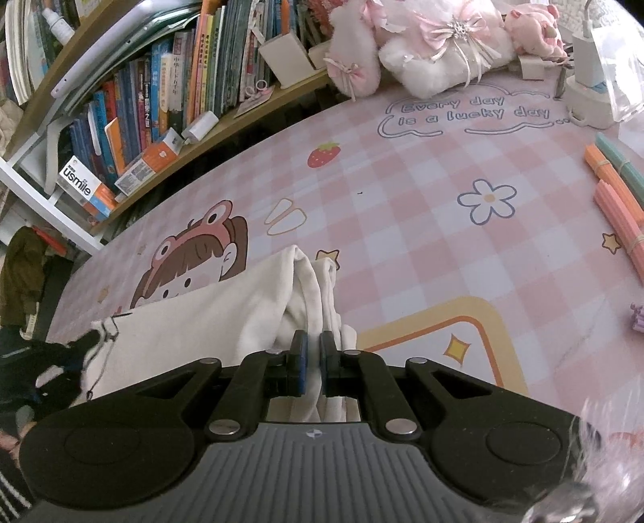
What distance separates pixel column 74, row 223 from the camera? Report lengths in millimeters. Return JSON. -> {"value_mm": 495}
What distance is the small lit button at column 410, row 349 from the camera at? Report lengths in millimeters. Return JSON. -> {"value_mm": null}
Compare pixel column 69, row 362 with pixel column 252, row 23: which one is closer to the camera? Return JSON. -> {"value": "pixel column 69, row 362"}
